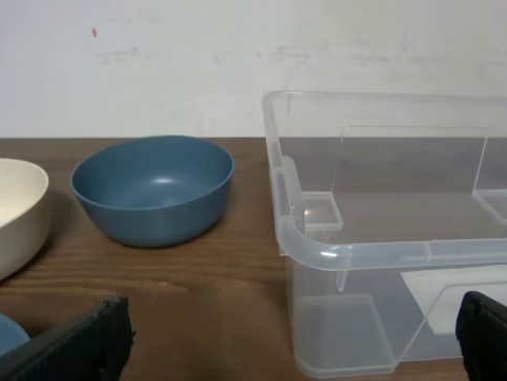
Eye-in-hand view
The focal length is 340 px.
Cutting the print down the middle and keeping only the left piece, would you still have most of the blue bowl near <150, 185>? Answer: yes
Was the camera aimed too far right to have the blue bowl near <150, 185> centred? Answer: yes
